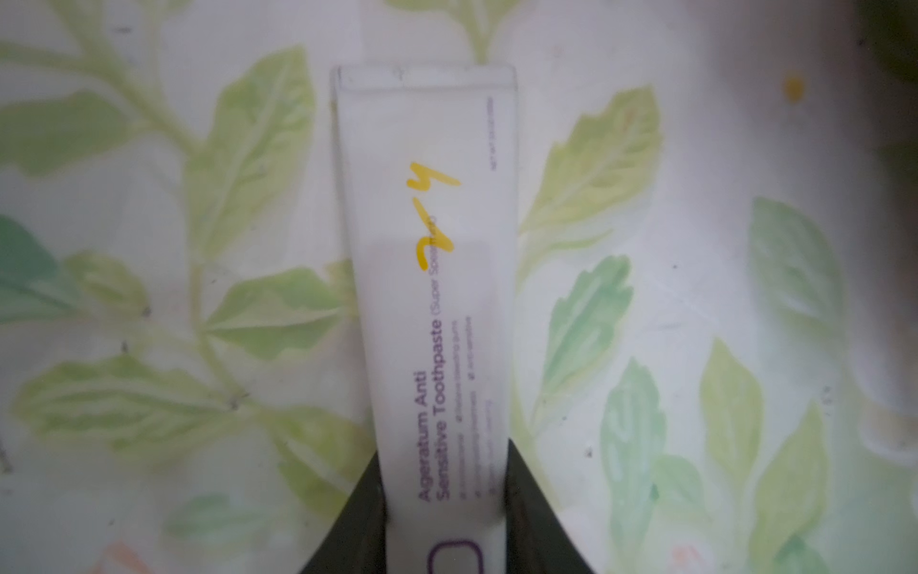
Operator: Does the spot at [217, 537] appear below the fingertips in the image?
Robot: yes
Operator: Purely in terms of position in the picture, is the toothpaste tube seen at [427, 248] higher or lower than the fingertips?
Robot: higher
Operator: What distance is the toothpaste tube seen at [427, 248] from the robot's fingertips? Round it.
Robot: 6 centimetres
